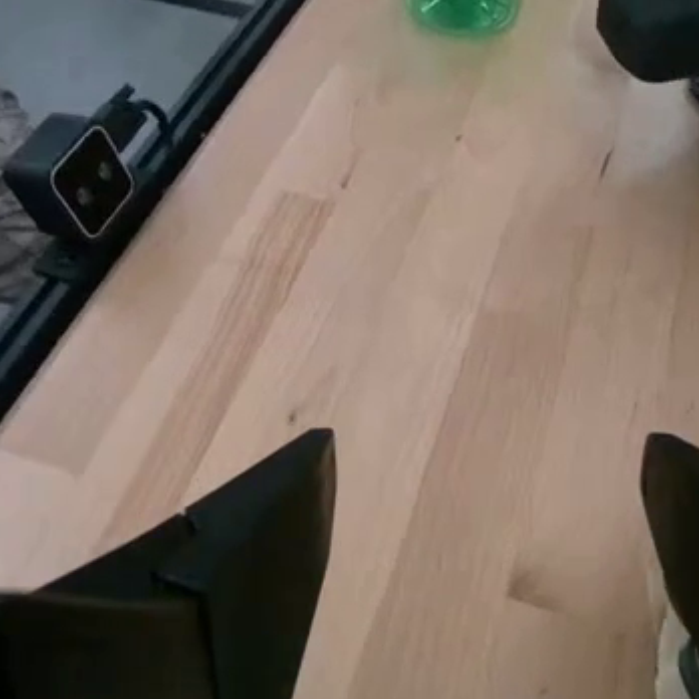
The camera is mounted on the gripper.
If the end effector travels 20 cm straight along where it's pointed, does it stop short of the bottle?
Options: Yes | No
Yes
up or down in the picture so the gripper points at the bottle
Options: up | down
up
